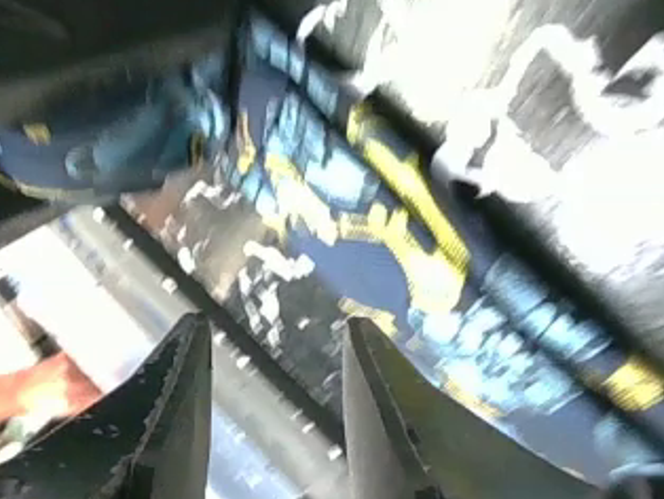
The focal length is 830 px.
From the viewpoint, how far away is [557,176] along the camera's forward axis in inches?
5.54

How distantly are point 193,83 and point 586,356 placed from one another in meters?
0.097

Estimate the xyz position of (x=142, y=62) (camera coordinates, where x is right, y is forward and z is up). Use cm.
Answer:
(-3.8, 16.2, 3.7)

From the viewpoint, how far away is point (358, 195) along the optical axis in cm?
17.7

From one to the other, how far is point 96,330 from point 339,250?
486 millimetres

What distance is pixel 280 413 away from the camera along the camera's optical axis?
15.35 inches

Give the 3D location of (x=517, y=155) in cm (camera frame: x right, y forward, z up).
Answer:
(3.2, 14.5, 1.6)

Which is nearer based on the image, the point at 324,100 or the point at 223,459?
the point at 324,100

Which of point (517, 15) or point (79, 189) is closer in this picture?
point (517, 15)

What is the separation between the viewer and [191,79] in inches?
6.93

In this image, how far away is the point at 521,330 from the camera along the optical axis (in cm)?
16.5

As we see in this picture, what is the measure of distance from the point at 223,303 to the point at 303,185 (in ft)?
0.529

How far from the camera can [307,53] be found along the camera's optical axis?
0.170 metres

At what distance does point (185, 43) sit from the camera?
165 mm

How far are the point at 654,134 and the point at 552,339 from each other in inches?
2.14

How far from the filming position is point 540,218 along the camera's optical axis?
0.152m

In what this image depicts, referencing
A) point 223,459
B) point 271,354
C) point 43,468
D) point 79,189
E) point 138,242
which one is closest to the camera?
point 43,468

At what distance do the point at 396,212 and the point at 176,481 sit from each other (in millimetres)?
86

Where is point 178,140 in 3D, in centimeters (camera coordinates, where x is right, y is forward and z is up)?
(-3.4, 18.3, 2.4)

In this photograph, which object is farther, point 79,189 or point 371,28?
point 79,189

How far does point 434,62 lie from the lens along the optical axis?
14.4 cm

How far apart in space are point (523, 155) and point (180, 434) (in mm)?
77

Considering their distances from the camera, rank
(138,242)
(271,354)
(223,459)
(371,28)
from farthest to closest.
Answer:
(223,459)
(138,242)
(271,354)
(371,28)
